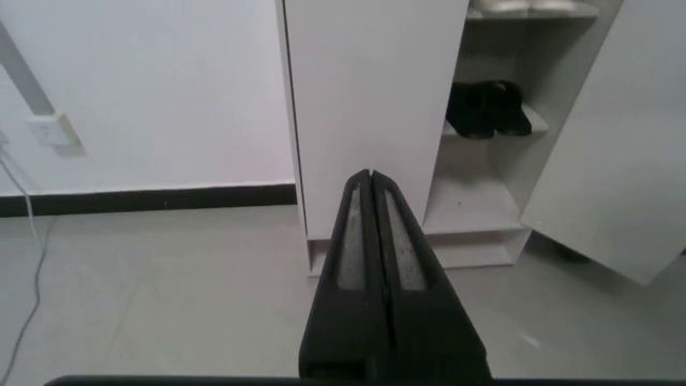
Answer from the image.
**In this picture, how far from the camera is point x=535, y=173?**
approximately 72.1 cm

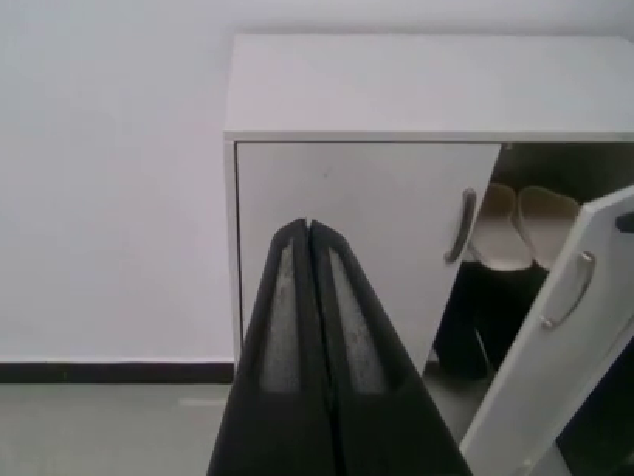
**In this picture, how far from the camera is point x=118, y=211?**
approximately 80.6 cm

